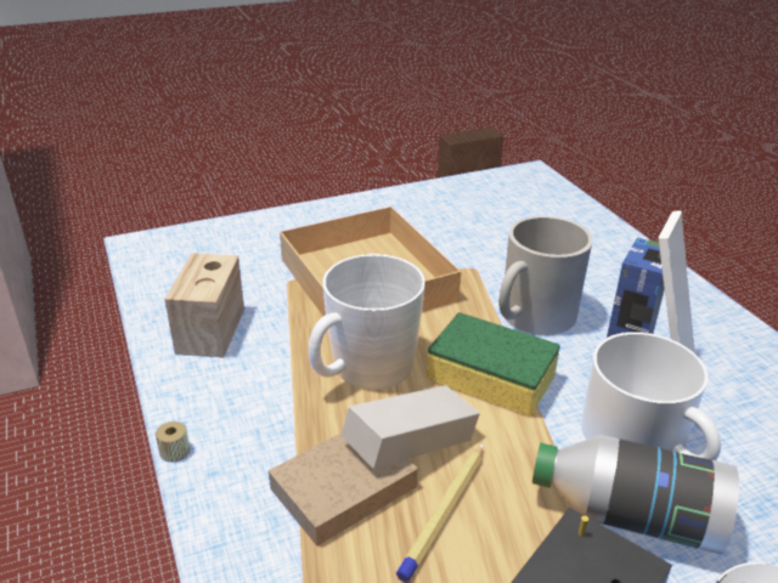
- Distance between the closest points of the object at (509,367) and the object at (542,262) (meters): 0.02 meters
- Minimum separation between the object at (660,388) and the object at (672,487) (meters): 0.01 meters
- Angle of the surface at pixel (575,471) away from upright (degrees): 37 degrees
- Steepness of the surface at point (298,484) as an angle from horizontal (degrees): 0 degrees
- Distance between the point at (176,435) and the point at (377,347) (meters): 0.17 meters
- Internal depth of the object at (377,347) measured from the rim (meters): 0.09 meters
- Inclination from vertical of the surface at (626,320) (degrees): 0 degrees
